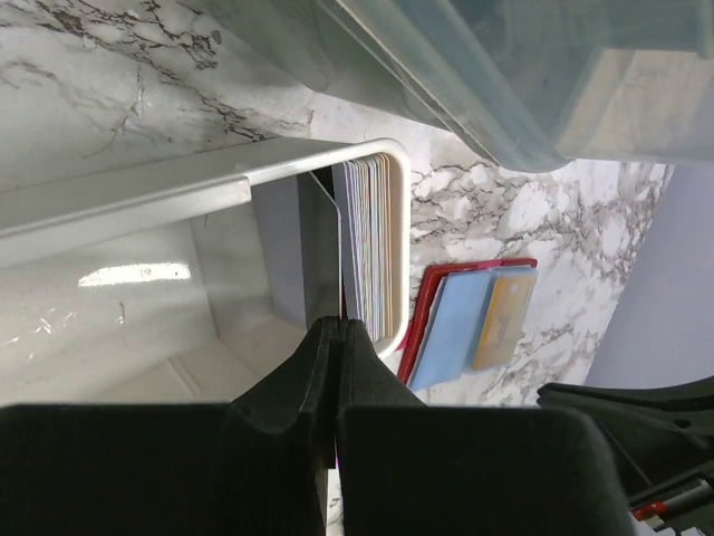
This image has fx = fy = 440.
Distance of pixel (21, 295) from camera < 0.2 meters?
Yep.
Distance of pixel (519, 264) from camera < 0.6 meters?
Yep.
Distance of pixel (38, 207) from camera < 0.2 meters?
Yep.
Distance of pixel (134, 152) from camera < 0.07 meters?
Nope.
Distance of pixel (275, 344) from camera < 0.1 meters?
Nope.
